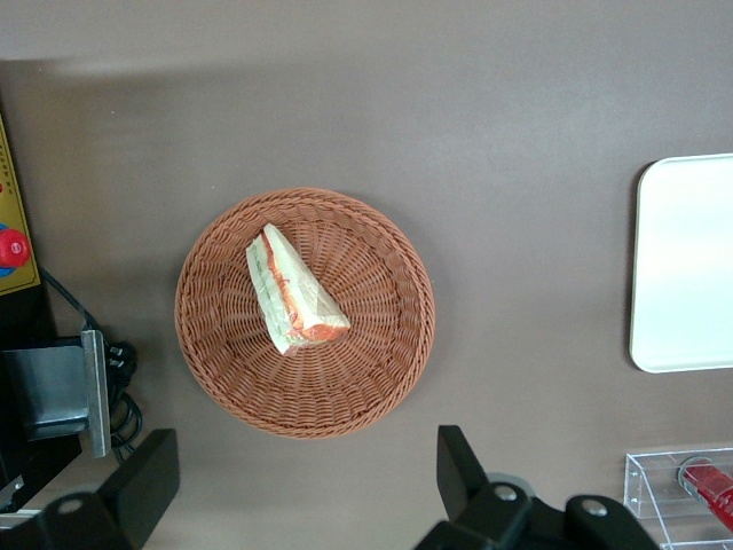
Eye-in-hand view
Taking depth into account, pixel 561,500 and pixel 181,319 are 55.3 cm apart.
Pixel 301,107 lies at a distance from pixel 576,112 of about 31.4 cm.
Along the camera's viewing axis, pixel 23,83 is 50.0 cm out.
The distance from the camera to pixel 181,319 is 49.9 cm.
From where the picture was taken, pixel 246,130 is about 50.9 cm away.
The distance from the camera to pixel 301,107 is 50.4 cm.
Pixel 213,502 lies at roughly 60.9 cm from the camera.
